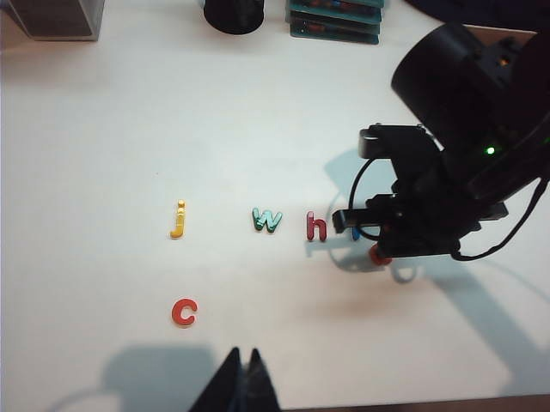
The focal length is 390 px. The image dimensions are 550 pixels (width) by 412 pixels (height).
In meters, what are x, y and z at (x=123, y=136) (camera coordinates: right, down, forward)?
(-0.182, -0.082, 0.448)

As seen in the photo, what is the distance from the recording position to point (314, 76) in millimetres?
528

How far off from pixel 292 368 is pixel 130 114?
0.336 metres

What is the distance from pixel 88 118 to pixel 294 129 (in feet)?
0.792

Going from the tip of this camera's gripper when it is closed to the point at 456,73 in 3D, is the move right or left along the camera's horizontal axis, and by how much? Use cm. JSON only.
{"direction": "right", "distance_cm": 11.5}

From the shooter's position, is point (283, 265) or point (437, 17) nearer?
point (283, 265)

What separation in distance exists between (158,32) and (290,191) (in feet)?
0.953

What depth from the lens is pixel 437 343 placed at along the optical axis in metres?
0.390

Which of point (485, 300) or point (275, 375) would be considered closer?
point (275, 375)

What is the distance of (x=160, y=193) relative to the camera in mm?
422

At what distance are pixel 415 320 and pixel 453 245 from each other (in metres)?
0.101

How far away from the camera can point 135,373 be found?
343mm

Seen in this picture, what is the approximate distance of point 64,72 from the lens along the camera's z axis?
1.562 feet

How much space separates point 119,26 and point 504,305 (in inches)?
22.78

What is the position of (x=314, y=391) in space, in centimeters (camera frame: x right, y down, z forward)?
(2.9, 16.8, 35.5)

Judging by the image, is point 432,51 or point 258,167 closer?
point 432,51

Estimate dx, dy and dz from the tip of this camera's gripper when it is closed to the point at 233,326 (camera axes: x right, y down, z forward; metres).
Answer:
(-0.037, 0.076, 0.276)

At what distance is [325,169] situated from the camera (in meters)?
0.465

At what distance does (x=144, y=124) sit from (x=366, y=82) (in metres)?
0.296

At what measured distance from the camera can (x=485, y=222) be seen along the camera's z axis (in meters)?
0.459

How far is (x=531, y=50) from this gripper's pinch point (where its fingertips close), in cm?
19.6

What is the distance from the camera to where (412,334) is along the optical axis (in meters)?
0.391

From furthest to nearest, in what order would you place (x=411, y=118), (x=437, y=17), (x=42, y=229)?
(x=437, y=17)
(x=411, y=118)
(x=42, y=229)

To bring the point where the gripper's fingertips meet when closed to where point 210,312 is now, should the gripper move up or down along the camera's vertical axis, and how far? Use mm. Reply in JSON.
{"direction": "down", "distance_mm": 63}

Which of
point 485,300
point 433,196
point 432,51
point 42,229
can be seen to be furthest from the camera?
point 485,300

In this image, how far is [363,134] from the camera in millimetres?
368

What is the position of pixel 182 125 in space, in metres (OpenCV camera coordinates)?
(-0.119, -0.097, 0.466)
